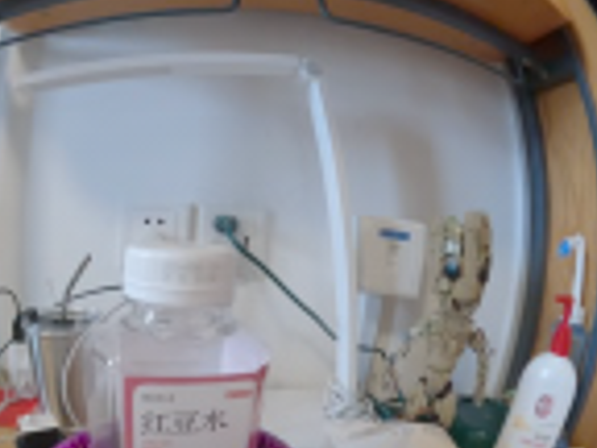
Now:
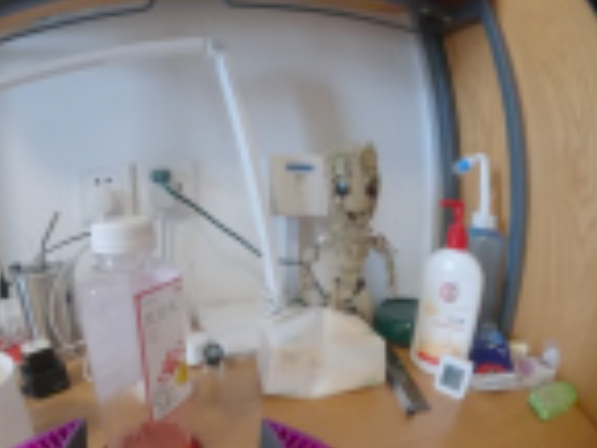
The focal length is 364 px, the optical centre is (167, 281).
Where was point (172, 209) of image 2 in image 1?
[237, 266]
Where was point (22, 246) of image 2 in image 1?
[44, 288]
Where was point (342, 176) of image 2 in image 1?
[454, 254]
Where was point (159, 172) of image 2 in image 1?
[225, 219]
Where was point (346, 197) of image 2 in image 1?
[456, 281]
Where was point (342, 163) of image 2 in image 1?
[456, 239]
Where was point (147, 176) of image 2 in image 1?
[209, 222]
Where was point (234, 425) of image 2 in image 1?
out of view
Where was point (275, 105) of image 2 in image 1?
[369, 153]
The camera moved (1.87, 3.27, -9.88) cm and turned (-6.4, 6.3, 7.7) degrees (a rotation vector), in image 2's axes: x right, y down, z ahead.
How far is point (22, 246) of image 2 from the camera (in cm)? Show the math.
Match in image 1: (44, 288)
Lens distortion: too large to triangulate
Depth by eye ≈ 54.8 cm
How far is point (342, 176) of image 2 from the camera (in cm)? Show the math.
Match in image 1: (454, 254)
Lens distortion: too large to triangulate
Depth by eye ≈ 34.9 cm
